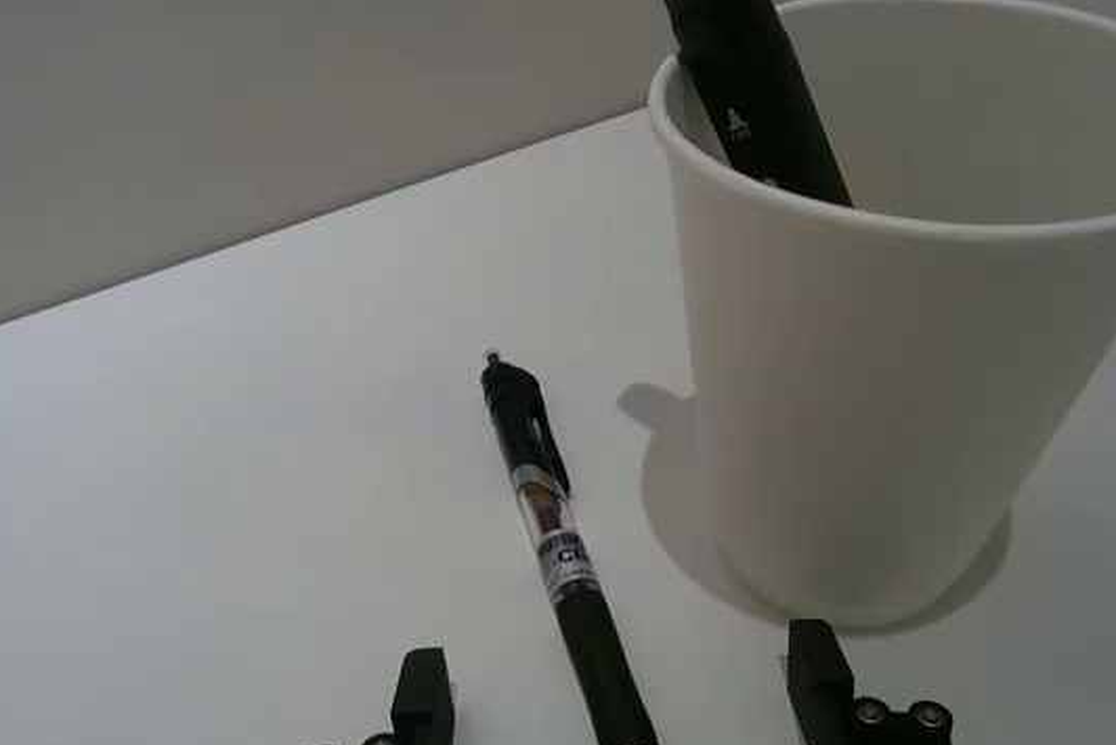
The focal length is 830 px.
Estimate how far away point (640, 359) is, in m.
0.263
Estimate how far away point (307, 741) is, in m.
0.179
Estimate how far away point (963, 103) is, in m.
0.158
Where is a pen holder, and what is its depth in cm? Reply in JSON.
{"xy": [892, 349], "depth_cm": 11.7}
